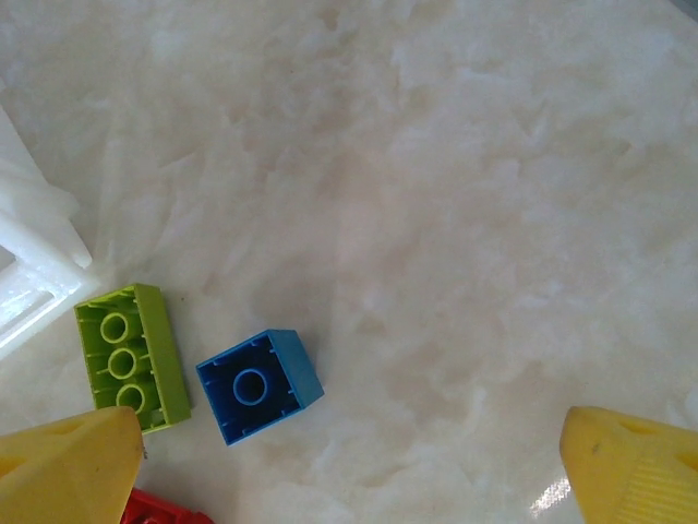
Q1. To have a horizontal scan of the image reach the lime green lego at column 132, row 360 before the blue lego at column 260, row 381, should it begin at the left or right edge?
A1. left

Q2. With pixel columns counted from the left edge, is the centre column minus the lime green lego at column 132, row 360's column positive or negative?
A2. positive

